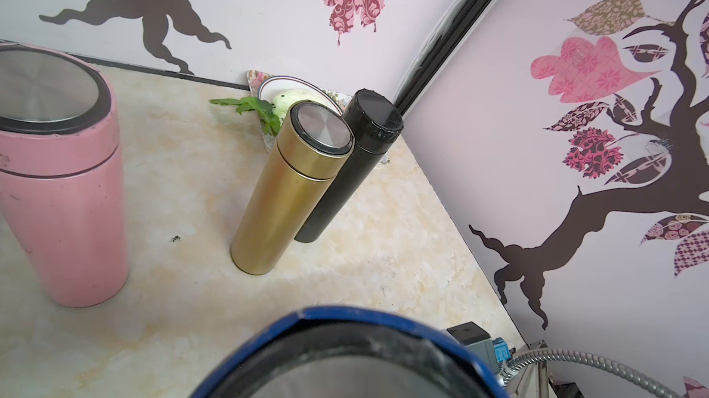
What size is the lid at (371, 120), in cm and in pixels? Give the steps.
Physical size ~ 5.9 cm
Edge pixels: (347, 106), (397, 137)
Apparent size = sqrt((397 - 347)**2 + (137 - 106)**2) = 59 px
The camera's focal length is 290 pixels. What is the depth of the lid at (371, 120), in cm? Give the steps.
Distance from the camera = focal length * physical size / apparent size = 290 * 5.9 / 59 = 29.0 cm
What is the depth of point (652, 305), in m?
0.492
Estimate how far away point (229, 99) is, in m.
0.503
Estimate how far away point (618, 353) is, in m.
0.532
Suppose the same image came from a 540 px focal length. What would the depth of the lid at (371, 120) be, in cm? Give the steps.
Distance from the camera = focal length * physical size / apparent size = 540 * 5.9 / 59 = 54.0 cm
